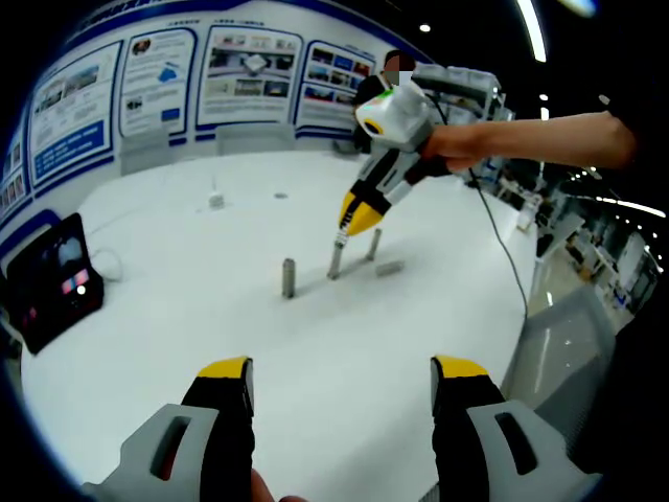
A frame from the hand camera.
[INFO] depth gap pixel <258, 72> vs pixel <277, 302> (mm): 1149
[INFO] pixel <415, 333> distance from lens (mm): 265
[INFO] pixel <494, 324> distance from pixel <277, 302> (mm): 346
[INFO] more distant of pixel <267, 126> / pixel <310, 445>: pixel <267, 126>
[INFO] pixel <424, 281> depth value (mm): 358
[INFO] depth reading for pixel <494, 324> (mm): 293
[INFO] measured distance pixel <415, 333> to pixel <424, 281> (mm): 118
